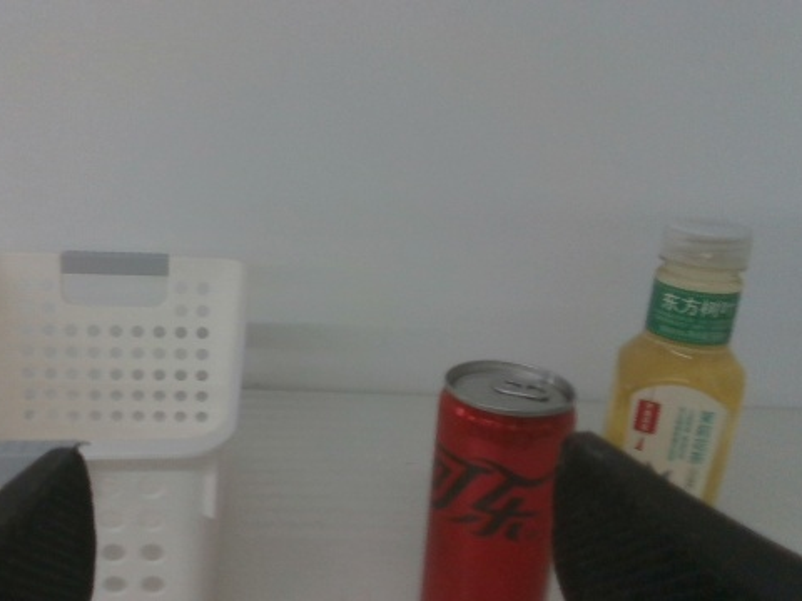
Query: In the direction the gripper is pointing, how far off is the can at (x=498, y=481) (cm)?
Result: 15.7 cm
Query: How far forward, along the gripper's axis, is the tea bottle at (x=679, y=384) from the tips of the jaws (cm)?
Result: 23.2 cm
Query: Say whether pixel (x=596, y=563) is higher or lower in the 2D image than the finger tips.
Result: Lower
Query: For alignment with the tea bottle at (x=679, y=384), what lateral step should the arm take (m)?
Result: 0.181 m right
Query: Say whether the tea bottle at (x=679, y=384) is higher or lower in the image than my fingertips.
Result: Higher
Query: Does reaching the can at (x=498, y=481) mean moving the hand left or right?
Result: Right
